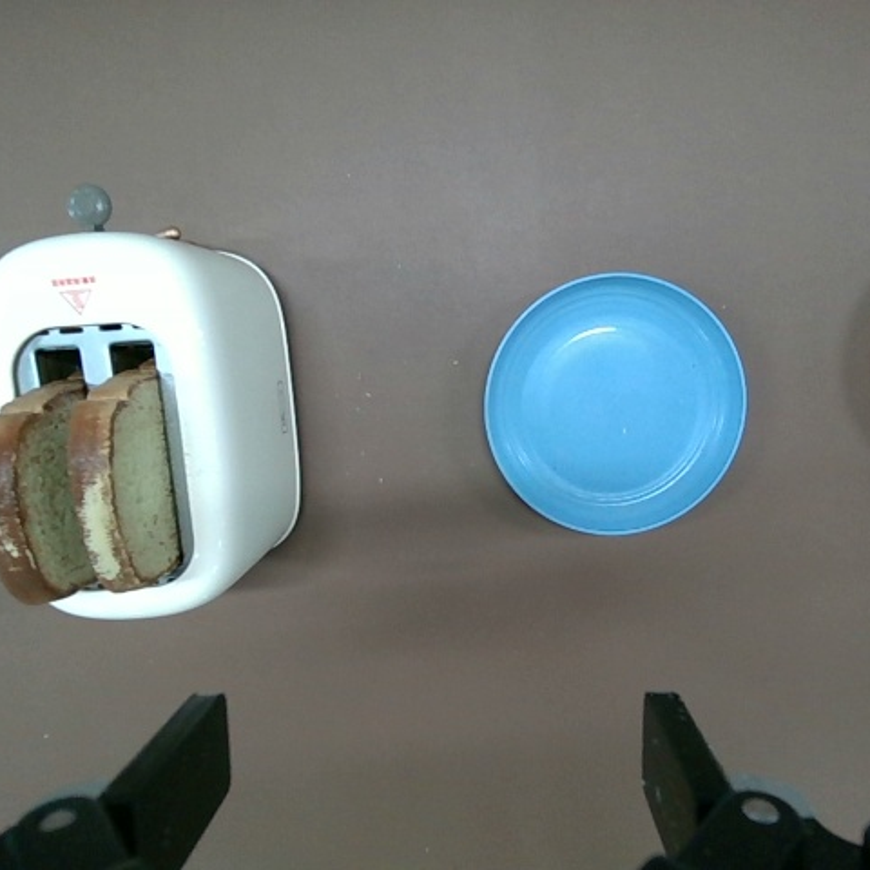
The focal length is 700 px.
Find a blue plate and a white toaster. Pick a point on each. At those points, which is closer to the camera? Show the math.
Blue plate: pixel (617, 401), depth ~ 54.7 cm
White toaster: pixel (232, 426), depth ~ 41.2 cm
Comparison: 41.2 < 54.7
Closer: white toaster
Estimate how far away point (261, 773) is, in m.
0.60
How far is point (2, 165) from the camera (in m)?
0.52
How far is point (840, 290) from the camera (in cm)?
54.1
